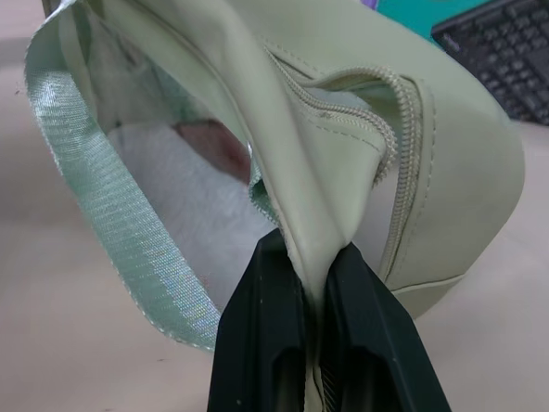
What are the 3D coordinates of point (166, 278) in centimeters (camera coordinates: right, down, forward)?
(-3.8, 2.6, 12.7)

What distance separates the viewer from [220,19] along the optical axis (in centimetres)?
9.1

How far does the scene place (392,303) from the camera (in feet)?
0.220

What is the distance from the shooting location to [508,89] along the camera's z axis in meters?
0.351

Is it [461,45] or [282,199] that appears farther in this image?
[461,45]

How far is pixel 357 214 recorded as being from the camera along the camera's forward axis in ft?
0.266

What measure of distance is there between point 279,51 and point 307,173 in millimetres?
56

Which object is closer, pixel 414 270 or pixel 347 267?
pixel 347 267

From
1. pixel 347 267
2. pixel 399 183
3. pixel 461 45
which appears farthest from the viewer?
pixel 461 45

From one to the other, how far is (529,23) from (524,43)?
0.052ft

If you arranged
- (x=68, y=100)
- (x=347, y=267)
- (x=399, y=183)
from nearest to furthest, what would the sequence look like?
(x=347, y=267), (x=399, y=183), (x=68, y=100)

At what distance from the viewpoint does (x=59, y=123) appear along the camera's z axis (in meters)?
0.156

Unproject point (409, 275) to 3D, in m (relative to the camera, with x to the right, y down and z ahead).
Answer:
(0.043, 0.022, 0.119)

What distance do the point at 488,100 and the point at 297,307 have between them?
8.5cm

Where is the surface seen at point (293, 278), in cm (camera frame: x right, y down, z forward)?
(0.3, 1.4, 6.8)

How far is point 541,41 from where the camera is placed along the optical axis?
31.8 centimetres

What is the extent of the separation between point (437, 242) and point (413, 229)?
16 millimetres

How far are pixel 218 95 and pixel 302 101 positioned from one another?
0.023 metres

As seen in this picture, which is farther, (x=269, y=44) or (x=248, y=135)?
(x=269, y=44)

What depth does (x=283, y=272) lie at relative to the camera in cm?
6.9

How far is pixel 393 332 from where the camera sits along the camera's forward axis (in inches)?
2.51

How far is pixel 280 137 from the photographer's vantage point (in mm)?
76
